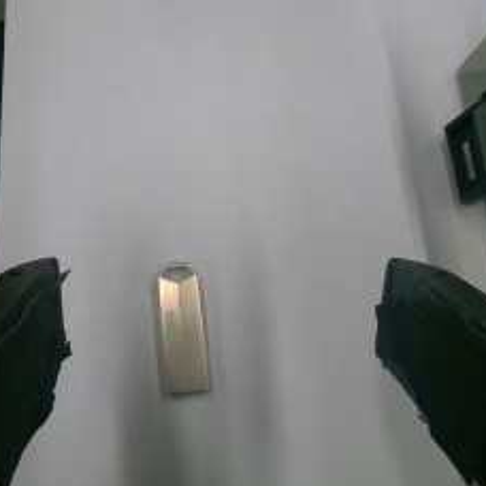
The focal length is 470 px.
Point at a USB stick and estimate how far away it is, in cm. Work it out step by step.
Position in the image: (182, 329)
Edge pixels: (175, 264), (186, 394)
Span in pixels = √((186 - 175)² + (394 - 264)²) = 130 px
True span ≈ 3.9 cm
Distance from the camera = focal length × true span / span in pixels = 470 × 3.9 / 130 = 14.1 cm
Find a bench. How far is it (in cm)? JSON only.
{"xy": [265, 128], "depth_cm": 15.5}
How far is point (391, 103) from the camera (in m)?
0.157
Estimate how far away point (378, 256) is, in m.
0.145
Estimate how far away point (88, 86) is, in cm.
15.9
